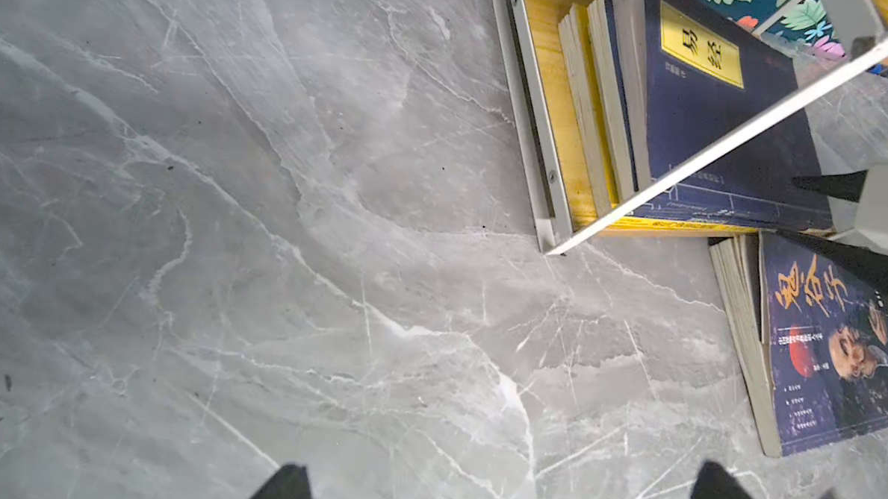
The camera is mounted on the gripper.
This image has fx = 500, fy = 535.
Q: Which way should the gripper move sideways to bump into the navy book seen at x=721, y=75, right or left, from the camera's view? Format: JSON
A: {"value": "right"}
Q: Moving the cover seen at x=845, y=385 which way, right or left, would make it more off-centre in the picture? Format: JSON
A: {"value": "right"}
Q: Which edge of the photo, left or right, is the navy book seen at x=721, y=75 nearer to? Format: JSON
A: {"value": "right"}
